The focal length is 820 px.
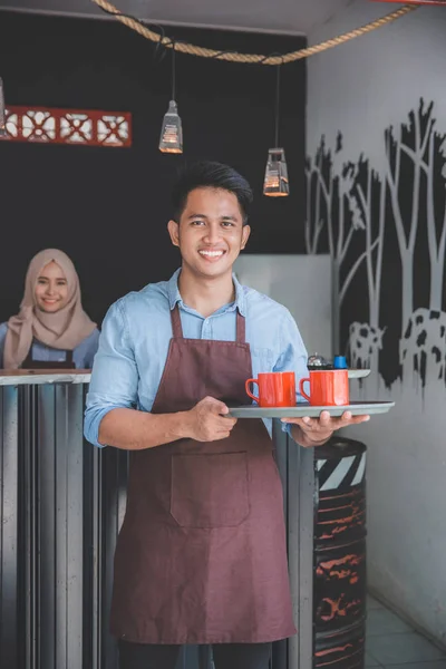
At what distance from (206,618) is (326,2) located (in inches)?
171

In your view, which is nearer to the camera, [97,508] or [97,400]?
[97,400]

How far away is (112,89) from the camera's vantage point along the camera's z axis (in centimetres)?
558

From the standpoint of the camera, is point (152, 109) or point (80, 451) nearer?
point (80, 451)

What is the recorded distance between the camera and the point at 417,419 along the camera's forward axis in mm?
4199

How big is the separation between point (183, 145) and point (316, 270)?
1.34 m

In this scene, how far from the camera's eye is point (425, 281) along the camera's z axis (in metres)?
4.08

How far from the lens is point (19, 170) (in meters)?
5.47

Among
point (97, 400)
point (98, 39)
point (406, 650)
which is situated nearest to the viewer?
point (97, 400)

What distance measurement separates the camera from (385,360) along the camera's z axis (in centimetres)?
459

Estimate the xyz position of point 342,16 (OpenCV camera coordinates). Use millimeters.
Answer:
(767, -2036, 5219)

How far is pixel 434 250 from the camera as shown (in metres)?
3.99

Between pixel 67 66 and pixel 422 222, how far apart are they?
9.04 feet

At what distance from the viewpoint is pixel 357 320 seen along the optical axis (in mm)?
5051

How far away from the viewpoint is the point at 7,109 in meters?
5.38

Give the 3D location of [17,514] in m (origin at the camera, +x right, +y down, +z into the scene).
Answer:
(-0.68, 0.60, 2.70)

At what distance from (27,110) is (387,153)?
2.43 m

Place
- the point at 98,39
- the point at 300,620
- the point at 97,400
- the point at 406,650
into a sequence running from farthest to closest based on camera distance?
1. the point at 98,39
2. the point at 406,650
3. the point at 300,620
4. the point at 97,400

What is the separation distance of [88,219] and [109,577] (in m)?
3.28

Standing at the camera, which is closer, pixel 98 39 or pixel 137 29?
pixel 137 29

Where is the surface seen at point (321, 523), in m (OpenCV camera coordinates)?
(0.37, 0.71, 3.06)

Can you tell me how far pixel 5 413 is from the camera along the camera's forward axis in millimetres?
2676

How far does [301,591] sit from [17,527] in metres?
0.97
